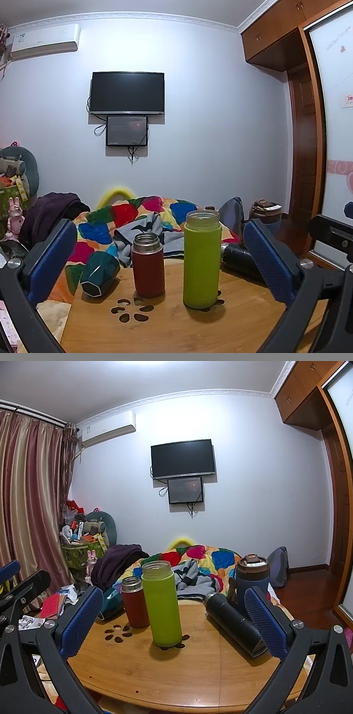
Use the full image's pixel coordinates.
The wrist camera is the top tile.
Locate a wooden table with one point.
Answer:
(167, 337)

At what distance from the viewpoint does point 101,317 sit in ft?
0.891

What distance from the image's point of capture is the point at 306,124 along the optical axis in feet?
6.901

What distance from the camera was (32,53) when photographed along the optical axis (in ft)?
4.927

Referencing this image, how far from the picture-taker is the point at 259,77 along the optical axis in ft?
7.368

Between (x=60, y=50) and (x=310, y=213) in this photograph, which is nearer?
(x=60, y=50)

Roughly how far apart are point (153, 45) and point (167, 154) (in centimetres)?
125.6

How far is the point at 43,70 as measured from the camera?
1.605 metres

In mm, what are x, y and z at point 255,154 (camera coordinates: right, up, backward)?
(981, 260, -2320)

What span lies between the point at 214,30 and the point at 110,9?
131.1cm

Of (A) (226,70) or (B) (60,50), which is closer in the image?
(B) (60,50)

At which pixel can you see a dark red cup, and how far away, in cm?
(148,266), 33.3 cm

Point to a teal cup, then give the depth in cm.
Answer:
[99,274], 33.5 cm

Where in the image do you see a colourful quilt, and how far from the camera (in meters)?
(128, 217), 0.975 meters

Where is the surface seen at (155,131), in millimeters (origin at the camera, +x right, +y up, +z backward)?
(-217, 457, -1997)

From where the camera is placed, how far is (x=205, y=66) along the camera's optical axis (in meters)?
2.044

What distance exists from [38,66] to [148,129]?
1492mm

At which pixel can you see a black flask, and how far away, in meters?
[239,261], 0.404 meters

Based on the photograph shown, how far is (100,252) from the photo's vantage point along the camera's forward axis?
39.2 centimetres

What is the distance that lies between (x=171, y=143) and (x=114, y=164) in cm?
62.6

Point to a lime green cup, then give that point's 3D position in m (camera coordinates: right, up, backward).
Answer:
(202, 260), at (0.042, -0.132, -0.297)

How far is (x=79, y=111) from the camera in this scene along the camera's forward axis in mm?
1779

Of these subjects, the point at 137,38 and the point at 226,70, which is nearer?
the point at 137,38
